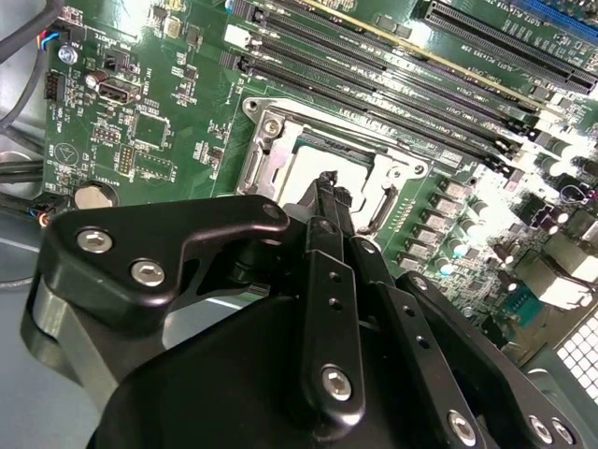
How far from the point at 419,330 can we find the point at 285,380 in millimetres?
37

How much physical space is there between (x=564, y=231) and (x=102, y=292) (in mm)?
242

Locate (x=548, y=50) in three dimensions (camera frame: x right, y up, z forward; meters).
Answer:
(0.118, 0.081, 0.172)

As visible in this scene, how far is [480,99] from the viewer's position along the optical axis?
180mm

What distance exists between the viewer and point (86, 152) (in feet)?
0.636

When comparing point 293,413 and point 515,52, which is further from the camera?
point 515,52

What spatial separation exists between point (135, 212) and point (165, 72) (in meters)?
0.116

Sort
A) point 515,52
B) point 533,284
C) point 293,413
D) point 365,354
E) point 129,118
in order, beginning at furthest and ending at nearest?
point 533,284 → point 129,118 → point 515,52 → point 365,354 → point 293,413

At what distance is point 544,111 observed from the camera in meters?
0.163

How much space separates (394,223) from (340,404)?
0.165 metres

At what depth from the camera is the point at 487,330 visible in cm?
25.0

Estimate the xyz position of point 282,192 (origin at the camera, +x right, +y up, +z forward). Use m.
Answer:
(-0.008, 0.017, 0.203)

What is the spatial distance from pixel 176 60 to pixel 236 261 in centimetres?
11.5

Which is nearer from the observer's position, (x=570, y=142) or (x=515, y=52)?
(x=515, y=52)

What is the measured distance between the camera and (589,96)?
183 millimetres

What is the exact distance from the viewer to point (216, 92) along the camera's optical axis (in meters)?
0.180

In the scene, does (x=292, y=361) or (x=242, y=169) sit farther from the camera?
(x=242, y=169)

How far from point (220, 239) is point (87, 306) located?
0.035 meters

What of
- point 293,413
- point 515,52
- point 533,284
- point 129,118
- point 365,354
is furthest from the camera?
point 533,284

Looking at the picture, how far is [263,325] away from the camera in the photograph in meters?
0.081

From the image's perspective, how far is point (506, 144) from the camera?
186mm

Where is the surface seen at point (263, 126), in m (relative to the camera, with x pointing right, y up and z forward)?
(-0.017, 0.048, 0.183)

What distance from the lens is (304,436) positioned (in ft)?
0.202
